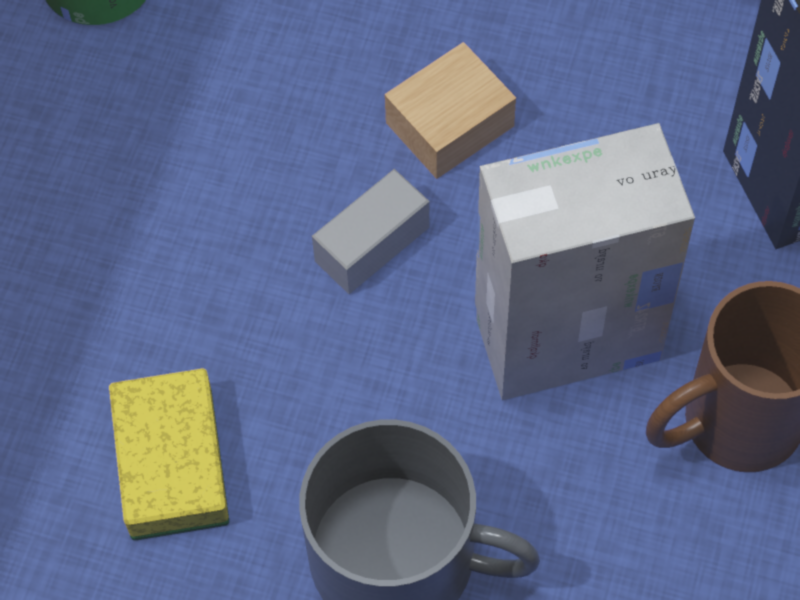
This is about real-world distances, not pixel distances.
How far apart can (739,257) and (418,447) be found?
24.6 cm

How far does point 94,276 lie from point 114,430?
0.383 ft

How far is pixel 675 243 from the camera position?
1017 millimetres

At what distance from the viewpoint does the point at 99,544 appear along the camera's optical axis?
3.637ft

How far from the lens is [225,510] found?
3.586ft

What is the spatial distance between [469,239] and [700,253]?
5.43 inches

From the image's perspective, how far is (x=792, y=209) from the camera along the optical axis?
1.140 m

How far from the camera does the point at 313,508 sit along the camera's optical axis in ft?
3.524

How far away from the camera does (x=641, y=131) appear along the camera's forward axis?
101.9 centimetres

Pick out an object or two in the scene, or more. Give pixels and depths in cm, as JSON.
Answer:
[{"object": "box", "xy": [579, 259], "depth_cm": 100.4}]

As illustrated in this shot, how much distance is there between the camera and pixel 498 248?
1018 millimetres

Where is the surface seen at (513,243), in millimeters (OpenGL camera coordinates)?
(57, 28, -991)

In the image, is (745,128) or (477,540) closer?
(477,540)

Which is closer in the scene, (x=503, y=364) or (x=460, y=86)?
(x=503, y=364)

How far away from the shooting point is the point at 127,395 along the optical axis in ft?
3.663

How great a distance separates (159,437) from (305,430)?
0.282 ft

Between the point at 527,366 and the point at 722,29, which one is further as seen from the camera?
the point at 722,29

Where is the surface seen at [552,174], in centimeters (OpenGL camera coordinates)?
(7.8, 6.4, -100.8)
